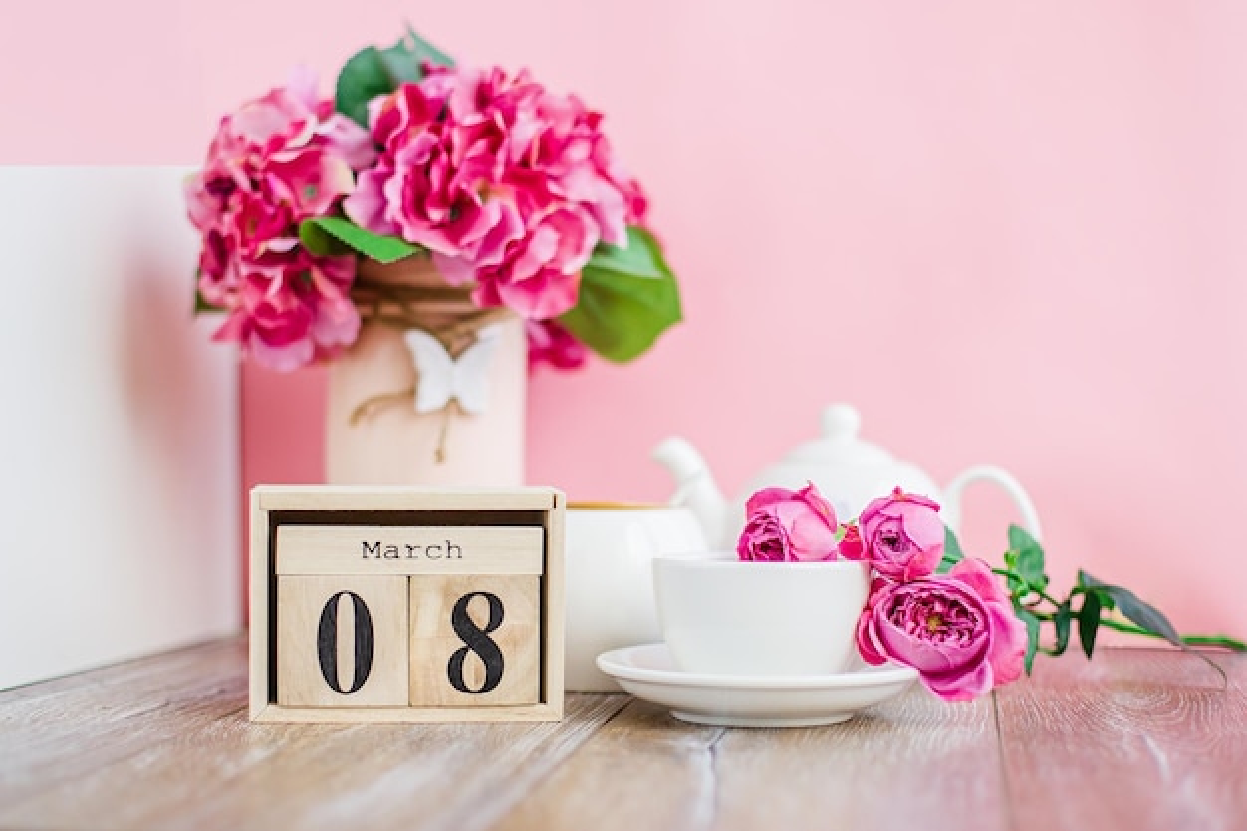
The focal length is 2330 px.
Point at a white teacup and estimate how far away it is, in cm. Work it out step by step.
Location: (759, 614)
Edge pixels: (658, 610), (859, 616)
Size in pixels = √((859 − 658)² + (616 − 610)²) = 201 px
True size ≈ 9.4 cm
Distance from the camera = focal length × true size ÷ size in pixels = 2330 × 9.4 ÷ 201 = 109.0 cm
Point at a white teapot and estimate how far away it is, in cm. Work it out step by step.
Location: (829, 473)
Edge pixels: (654, 457), (1020, 485)
Size in pixels = √((1020 − 654)² + (485 − 457)²) = 367 px
True size ≈ 21.2 cm
Distance from the camera = focal length × true size ÷ size in pixels = 2330 × 21.2 ÷ 367 = 134.6 cm
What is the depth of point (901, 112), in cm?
150.6
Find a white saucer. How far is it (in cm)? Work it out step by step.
Location: (749, 692)
Edge pixels: (598, 664), (901, 692)
Size in pixels = √((901 − 598)² + (692 − 664)²) = 304 px
True size ≈ 14.1 cm
Distance from the camera = focal length × true size ÷ size in pixels = 2330 × 14.1 ÷ 304 = 108.1 cm
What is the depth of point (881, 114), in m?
1.509
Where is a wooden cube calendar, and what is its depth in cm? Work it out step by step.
Location: (405, 602)
Edge pixels: (253, 602), (560, 606)
Size in pixels = √((560 − 253)² + (606 − 602)²) = 307 px
True size ≈ 14.6 cm
Distance from the camera = focal length × true size ÷ size in pixels = 2330 × 14.6 ÷ 307 = 110.8 cm
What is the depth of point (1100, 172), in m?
1.477
